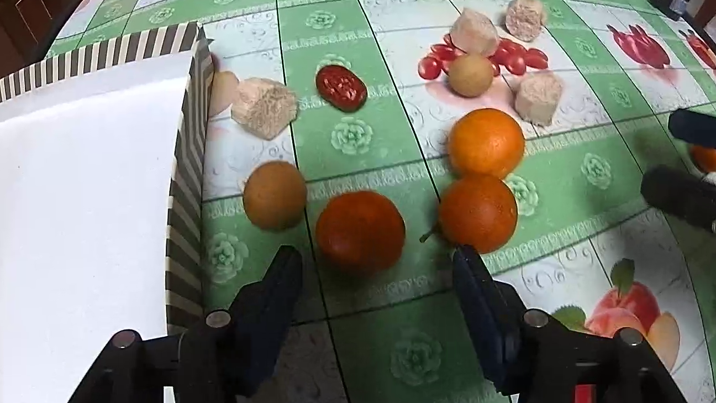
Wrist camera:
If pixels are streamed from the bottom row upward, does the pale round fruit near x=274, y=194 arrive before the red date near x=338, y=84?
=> yes
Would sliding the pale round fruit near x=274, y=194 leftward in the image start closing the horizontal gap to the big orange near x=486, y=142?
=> no
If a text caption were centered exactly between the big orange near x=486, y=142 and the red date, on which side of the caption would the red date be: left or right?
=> left
